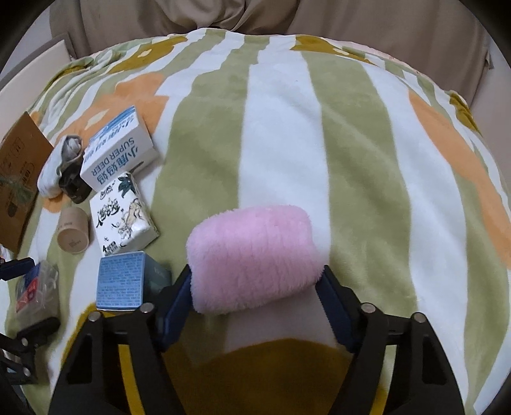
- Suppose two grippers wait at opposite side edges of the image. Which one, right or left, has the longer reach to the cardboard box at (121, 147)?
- Right
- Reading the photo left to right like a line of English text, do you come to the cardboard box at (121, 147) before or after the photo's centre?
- Before
